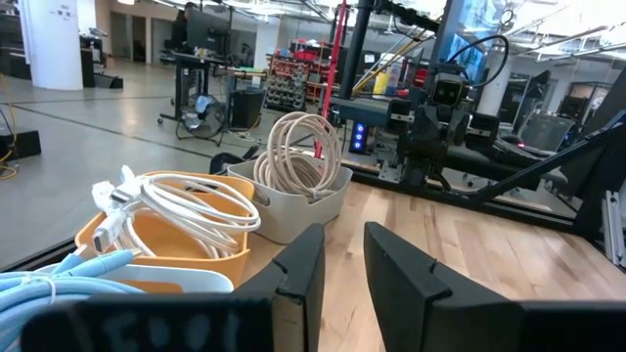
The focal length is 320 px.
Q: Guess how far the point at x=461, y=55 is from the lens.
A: 0.529 meters
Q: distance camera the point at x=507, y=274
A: 0.366 meters
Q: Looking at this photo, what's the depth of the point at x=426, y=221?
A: 0.452 meters
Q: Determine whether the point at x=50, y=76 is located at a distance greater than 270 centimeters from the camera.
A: yes
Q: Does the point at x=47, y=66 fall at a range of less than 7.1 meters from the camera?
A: yes
